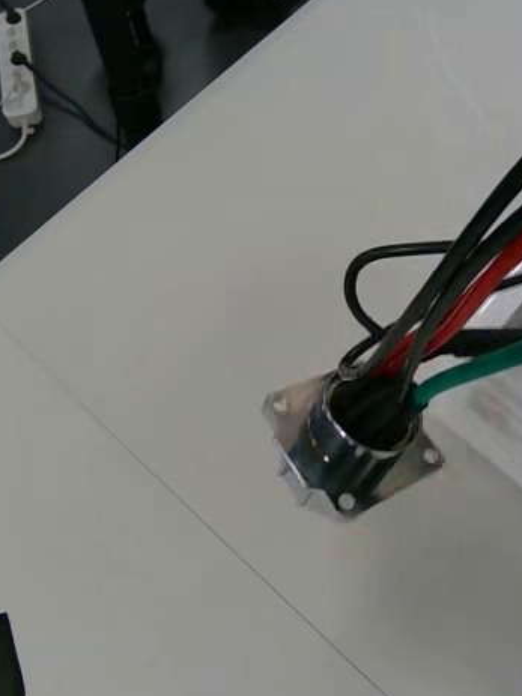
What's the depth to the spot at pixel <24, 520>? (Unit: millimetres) 344 mm.
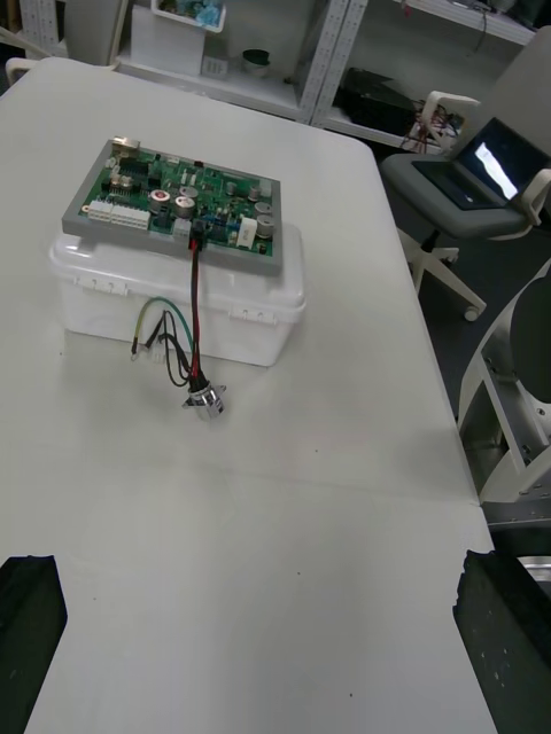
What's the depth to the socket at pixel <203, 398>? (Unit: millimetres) 434 mm.
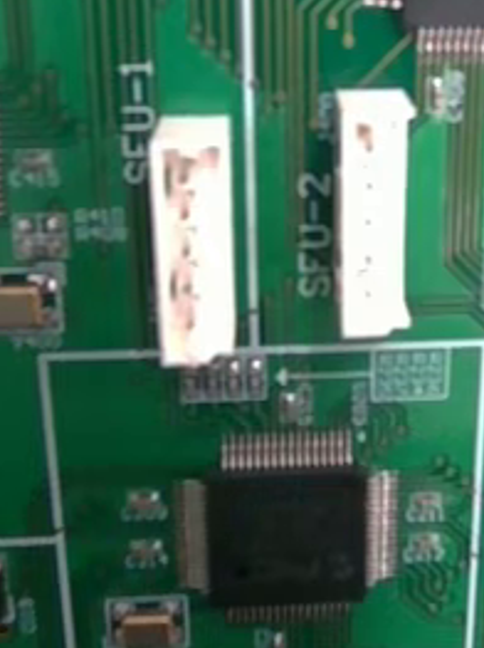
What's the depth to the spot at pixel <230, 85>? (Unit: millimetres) 51 mm.
